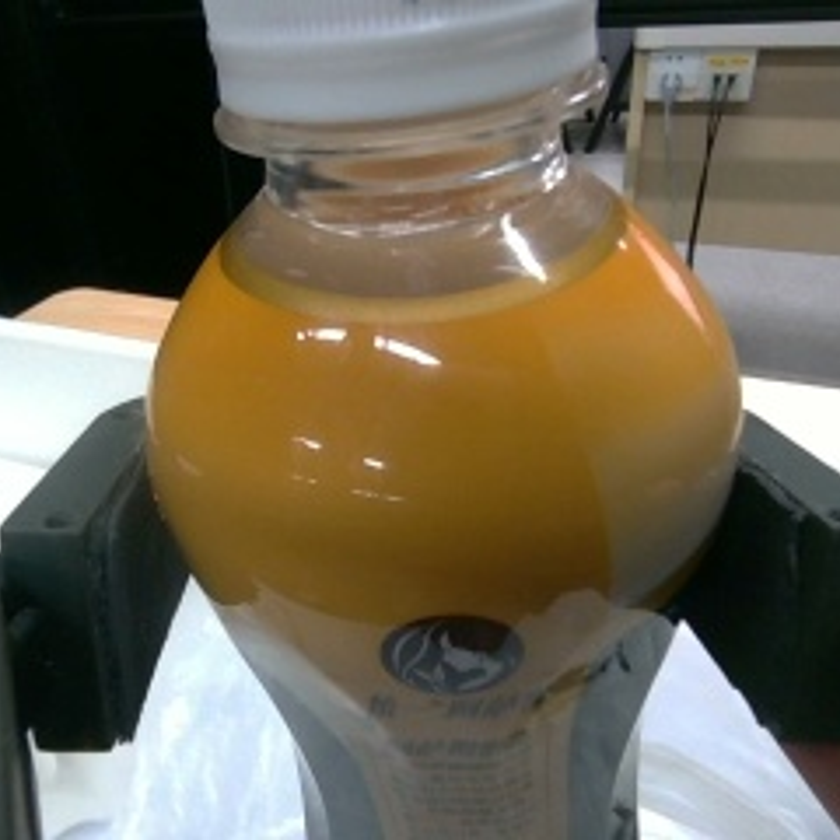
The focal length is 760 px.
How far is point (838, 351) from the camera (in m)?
1.713
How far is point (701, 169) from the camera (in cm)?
137.8
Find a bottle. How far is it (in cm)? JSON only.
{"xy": [442, 404], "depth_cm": 5.9}
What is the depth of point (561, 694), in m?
0.072
